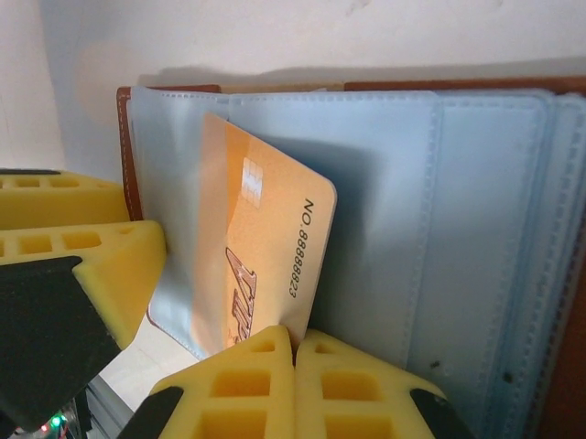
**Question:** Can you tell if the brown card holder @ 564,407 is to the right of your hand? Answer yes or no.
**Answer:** Yes

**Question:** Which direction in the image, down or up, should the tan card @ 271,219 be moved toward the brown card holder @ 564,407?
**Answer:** Down

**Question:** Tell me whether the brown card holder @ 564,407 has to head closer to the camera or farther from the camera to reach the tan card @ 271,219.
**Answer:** Farther

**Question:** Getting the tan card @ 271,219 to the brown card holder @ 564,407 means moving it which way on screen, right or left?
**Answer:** Right

